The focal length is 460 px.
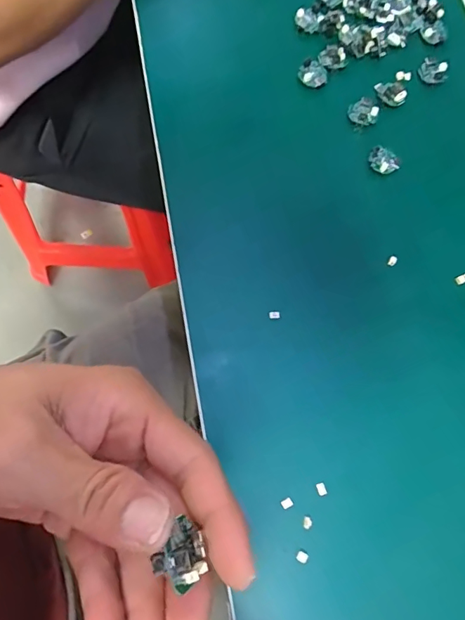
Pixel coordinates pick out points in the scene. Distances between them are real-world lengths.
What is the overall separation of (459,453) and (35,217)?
3.480ft

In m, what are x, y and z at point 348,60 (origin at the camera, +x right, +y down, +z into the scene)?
(0.098, -0.212, 0.395)

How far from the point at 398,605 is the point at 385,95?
370mm

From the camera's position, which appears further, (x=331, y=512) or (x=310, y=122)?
(x=310, y=122)

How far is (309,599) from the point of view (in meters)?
0.276

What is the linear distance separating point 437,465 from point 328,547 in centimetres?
9.0

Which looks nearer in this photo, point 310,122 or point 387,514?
point 387,514

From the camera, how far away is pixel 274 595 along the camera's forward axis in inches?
10.93

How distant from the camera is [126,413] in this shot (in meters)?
0.179

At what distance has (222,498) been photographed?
0.567 ft

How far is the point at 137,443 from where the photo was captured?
0.594 feet

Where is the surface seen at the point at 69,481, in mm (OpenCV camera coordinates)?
(-56, 59, 160)

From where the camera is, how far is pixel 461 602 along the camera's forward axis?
28.3 centimetres

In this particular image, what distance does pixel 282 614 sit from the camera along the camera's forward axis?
0.274m

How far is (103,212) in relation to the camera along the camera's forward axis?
1137 mm

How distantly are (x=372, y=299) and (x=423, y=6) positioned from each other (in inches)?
10.91

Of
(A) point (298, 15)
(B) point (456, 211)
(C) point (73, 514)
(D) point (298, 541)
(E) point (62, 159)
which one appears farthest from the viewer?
(E) point (62, 159)

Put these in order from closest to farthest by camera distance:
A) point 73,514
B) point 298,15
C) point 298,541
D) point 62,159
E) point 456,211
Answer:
1. point 73,514
2. point 298,541
3. point 456,211
4. point 298,15
5. point 62,159

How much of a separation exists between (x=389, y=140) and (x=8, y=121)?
0.416 meters

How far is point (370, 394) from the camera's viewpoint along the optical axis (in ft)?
1.056

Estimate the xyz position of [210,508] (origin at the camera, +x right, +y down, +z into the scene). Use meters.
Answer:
(-0.008, 0.073, 0.172)

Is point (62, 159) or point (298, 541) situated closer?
point (298, 541)

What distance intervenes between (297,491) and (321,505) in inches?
0.66
